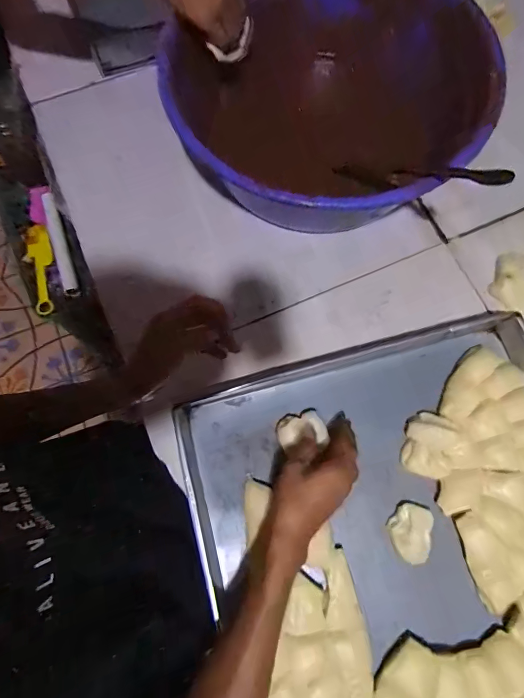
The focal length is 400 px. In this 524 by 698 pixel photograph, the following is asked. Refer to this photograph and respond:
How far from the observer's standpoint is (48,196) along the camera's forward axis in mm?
797

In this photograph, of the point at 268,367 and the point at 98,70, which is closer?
the point at 268,367

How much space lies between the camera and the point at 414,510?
0.474 metres

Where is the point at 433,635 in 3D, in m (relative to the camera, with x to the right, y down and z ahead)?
(0.195, 0.326, 0.456)

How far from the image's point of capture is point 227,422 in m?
0.523

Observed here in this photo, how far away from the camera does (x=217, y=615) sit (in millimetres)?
432

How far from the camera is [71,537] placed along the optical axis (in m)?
0.452

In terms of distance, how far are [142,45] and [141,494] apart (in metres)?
0.683

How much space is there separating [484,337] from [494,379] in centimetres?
6.0

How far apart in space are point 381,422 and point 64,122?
82.3cm

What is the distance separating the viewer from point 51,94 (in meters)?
0.734

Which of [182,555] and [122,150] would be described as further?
[122,150]

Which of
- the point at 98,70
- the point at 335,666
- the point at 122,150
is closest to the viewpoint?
the point at 335,666

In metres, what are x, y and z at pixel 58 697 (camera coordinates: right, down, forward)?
(-0.189, 0.324, 0.373)

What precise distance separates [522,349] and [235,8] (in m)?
0.647

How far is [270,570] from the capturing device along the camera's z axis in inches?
14.99

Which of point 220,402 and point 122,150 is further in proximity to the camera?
point 122,150

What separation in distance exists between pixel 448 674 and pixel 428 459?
22.1 centimetres

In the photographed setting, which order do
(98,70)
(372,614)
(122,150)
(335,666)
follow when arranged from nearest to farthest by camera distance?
1. (335,666)
2. (372,614)
3. (98,70)
4. (122,150)

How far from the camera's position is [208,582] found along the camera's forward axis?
0.452m

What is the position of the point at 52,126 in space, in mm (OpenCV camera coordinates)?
(-421, -448, 806)

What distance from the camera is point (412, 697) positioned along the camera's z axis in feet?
1.370

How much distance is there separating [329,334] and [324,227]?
0.171 metres
